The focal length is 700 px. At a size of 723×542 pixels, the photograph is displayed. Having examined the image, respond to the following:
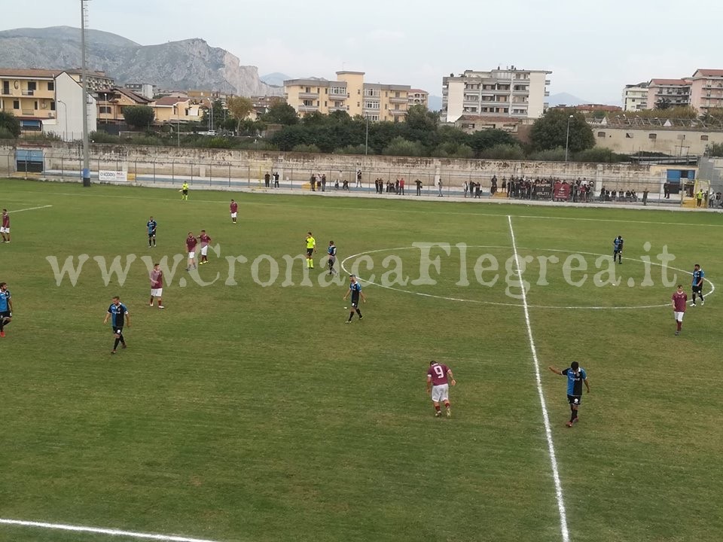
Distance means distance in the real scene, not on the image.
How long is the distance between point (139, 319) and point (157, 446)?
9187 mm

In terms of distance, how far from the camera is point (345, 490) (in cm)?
1145

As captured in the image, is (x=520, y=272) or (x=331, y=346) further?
(x=520, y=272)

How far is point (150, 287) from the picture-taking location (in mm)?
25203

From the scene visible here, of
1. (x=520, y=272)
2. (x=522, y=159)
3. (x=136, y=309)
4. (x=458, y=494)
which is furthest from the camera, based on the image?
(x=522, y=159)

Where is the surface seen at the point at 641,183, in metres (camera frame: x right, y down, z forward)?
(29.41, -9.22, 73.12)

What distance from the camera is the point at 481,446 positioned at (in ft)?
43.5

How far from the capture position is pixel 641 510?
1107cm

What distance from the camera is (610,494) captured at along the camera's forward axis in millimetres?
11586

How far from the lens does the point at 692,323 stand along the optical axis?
22.7 m

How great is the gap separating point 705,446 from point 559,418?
2.77m

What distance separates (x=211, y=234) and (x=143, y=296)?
14.4 metres

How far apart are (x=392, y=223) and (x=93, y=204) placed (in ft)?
71.7

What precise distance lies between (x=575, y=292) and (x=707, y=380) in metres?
9.81

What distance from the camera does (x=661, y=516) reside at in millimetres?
10883

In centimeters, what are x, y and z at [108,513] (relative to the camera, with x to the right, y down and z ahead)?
(-386, 370, 1059)

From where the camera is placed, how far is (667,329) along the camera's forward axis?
864 inches

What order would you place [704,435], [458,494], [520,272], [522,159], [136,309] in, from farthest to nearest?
[522,159], [520,272], [136,309], [704,435], [458,494]

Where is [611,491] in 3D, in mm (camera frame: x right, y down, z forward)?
(4195, 3701, 11688)

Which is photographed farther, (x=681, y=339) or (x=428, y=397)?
(x=681, y=339)

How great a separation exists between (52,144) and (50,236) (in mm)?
47087

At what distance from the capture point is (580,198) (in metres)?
66.4

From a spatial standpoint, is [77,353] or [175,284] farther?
[175,284]
